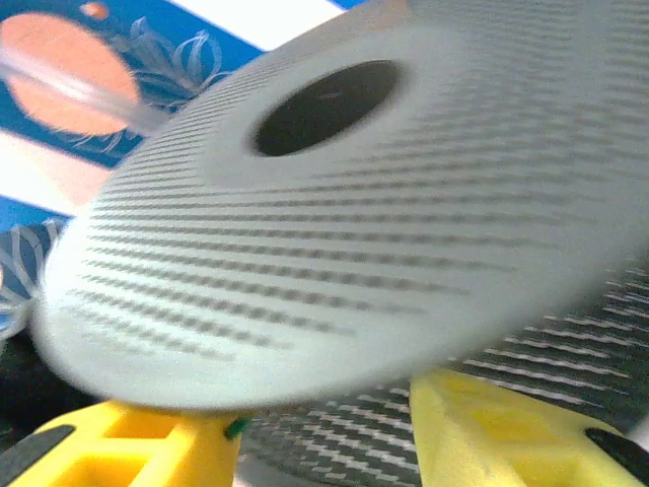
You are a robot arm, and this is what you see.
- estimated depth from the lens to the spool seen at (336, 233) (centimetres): 7
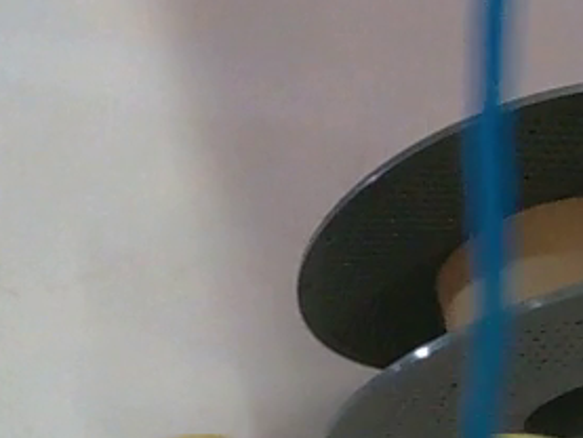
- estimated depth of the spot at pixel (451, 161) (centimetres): 26
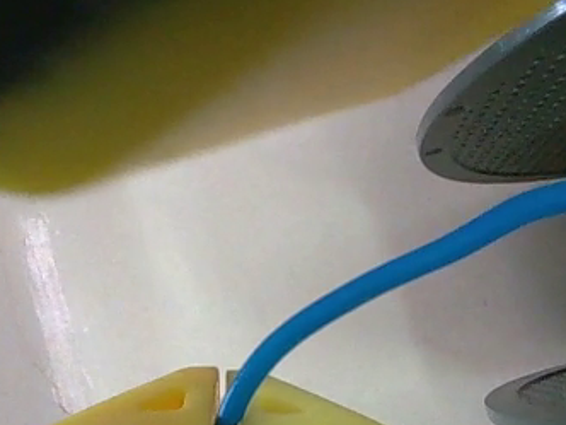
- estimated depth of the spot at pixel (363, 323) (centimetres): 25
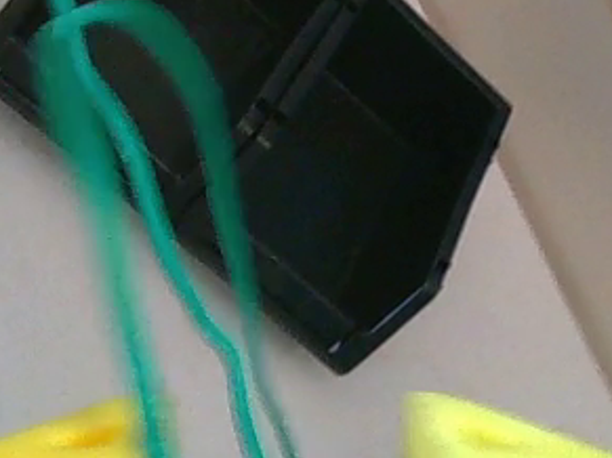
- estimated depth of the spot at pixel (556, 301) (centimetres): 58
